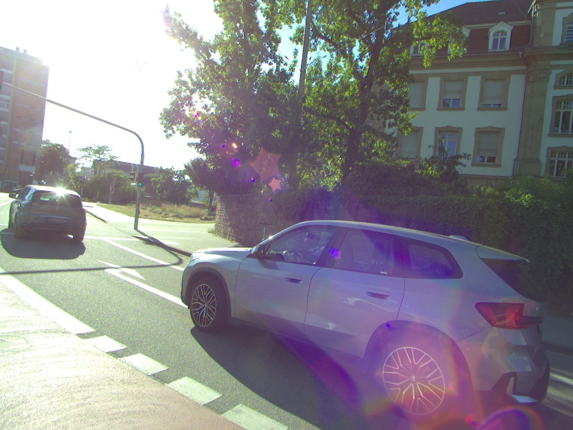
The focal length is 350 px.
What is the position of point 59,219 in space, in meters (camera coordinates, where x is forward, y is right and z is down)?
(10.84, -6.92, 0.12)

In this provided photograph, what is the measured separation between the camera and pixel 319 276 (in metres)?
3.64

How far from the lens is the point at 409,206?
10.3m

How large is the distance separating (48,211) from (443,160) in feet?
42.7

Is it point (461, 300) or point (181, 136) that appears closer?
point (461, 300)

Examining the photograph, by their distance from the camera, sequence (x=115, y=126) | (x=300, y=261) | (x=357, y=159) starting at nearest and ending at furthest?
(x=300, y=261), (x=357, y=159), (x=115, y=126)

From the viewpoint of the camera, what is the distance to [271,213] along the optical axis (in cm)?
1505

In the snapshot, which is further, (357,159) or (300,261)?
(357,159)

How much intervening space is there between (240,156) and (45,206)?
8.55 metres

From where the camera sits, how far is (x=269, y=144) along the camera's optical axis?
1651 centimetres

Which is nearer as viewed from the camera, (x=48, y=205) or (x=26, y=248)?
(x=26, y=248)

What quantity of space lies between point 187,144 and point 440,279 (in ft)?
59.2

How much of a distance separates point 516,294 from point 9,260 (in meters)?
9.20

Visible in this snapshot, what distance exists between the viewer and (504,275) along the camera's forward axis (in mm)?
2953

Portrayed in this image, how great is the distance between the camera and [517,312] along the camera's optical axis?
108 inches

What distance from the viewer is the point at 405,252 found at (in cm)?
330

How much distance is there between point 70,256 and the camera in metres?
9.01

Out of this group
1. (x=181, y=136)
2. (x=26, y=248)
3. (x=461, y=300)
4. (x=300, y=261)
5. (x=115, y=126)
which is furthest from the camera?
(x=181, y=136)

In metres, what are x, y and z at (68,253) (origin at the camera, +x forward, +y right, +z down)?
(9.53, -5.86, 1.00)

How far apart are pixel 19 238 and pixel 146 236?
6375mm

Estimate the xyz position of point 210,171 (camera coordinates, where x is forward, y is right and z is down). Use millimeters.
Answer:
(20226, -4340, -2355)

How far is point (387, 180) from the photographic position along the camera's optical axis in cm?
1139

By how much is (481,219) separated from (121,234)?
15.3 m
